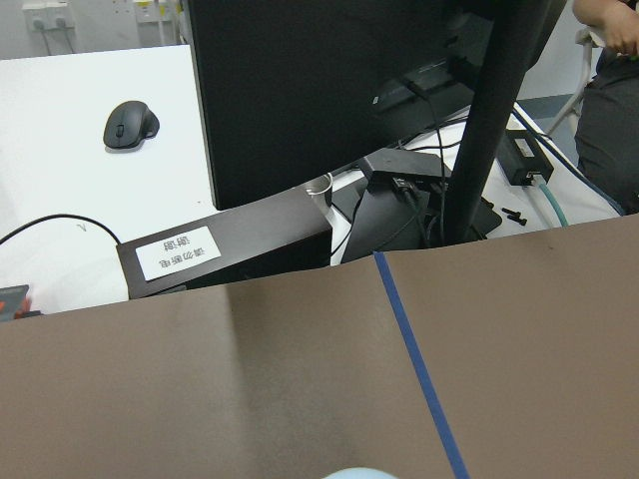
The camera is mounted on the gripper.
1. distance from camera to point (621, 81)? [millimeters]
1262 mm.
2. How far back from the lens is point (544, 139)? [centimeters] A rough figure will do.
76 cm.
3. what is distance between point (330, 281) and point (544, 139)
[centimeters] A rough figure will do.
53 cm.
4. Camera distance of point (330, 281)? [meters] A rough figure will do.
0.43 m.
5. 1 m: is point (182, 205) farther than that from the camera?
Nope.
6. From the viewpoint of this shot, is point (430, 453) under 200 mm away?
Nope.
